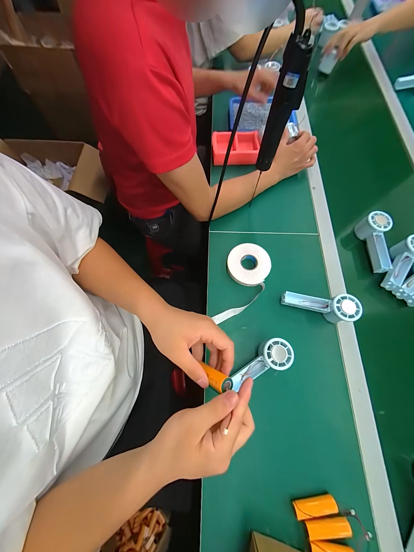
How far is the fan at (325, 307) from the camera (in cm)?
45.4
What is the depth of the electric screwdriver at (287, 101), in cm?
35.4
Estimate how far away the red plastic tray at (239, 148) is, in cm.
62.7
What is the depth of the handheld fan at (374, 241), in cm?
51.6
